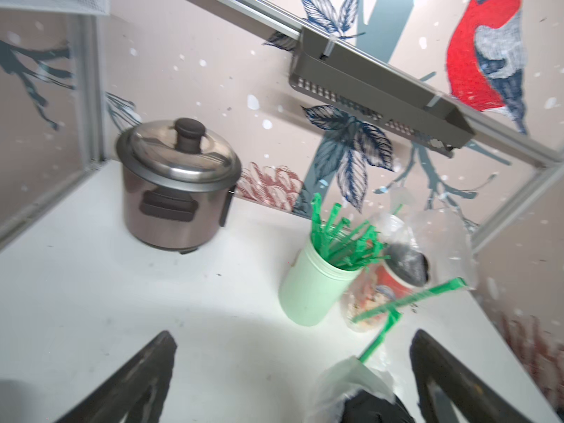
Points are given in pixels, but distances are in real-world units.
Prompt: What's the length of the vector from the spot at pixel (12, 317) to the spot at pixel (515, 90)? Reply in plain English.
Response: The distance is about 1.067 metres.

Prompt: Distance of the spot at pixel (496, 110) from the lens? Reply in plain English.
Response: 0.604 metres from the camera.

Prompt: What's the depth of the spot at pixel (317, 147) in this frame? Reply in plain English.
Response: 0.664 metres from the camera.

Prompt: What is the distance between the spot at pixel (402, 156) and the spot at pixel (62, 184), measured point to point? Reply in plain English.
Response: Approximately 0.870 metres.

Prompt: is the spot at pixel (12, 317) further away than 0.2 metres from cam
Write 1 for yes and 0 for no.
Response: 1

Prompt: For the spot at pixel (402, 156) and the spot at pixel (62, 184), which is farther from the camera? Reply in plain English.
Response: The spot at pixel (402, 156) is the farther one.

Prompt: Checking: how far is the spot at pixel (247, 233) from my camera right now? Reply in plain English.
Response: Approximately 0.596 metres.

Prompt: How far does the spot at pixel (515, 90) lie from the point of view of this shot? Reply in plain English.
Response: Approximately 0.578 metres.

